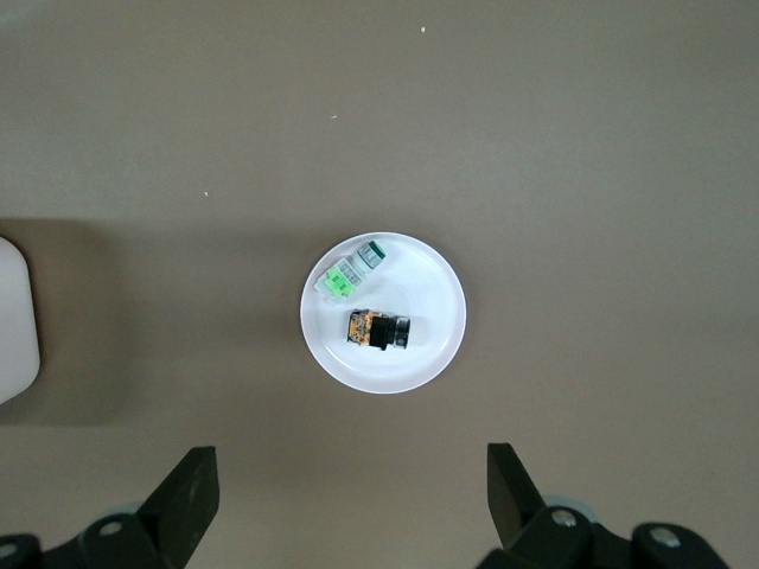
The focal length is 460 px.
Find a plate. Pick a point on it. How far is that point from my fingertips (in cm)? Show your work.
Where the fingertips would meet: pixel (352, 453), depth ≈ 16.4 cm
Plate: pixel (415, 285), depth ≈ 51.5 cm
Forward = object depth - fingertip depth = 51.5 - 16.4 = 35.1 cm
Right of the fingertips ≈ 4.8 cm
Down from the fingertips ≈ -6.1 cm
Straight-line distance = √(forward² + right² + down²) = √(35.1² + 4.8² + (-6.1)²) = 35.9 cm
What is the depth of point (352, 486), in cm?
56.6
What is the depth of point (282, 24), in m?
0.483
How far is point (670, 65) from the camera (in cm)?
46.9
